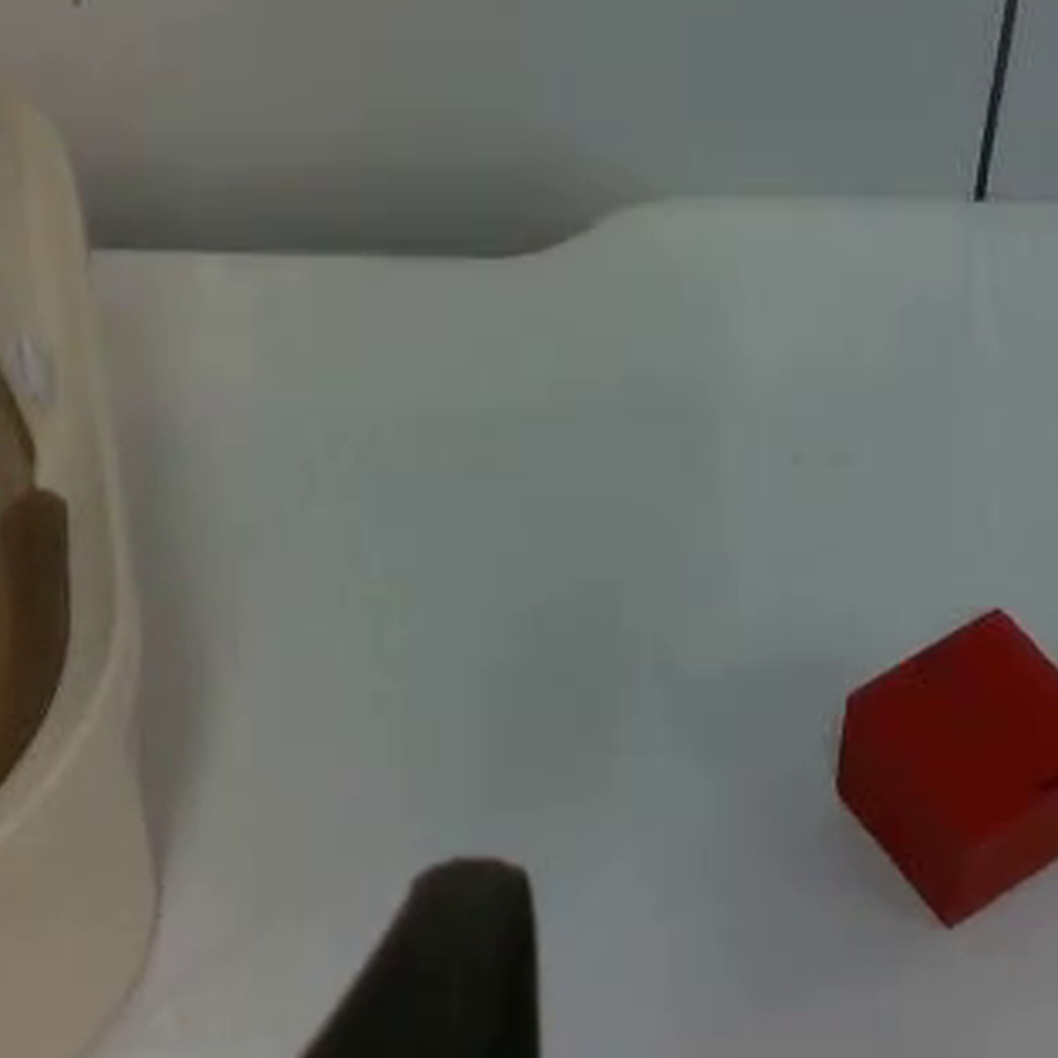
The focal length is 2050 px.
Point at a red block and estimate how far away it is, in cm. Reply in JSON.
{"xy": [975, 763], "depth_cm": 51.1}
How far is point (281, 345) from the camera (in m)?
0.68
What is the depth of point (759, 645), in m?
0.60
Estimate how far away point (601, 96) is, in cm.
68.1
